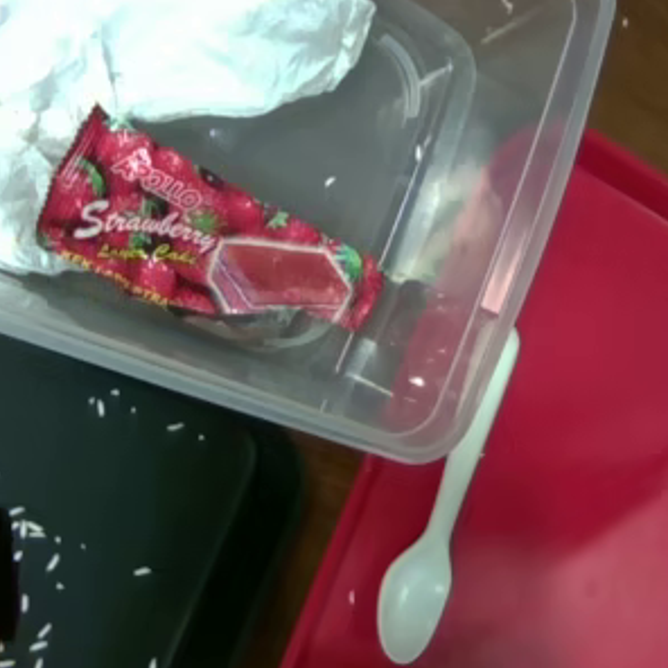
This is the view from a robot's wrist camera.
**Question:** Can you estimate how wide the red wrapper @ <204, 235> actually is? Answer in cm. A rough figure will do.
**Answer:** 5 centimeters

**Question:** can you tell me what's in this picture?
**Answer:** a clear plastic container holds a red snack packet and some crumpled white paper, with a white spoon, a red tray and a dark tray dotted with white grains around it.

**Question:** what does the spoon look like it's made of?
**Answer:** it looks like white plastic.

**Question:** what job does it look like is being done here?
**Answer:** it looks like someone is clearing up after a meal, maybe putting trash into a container.

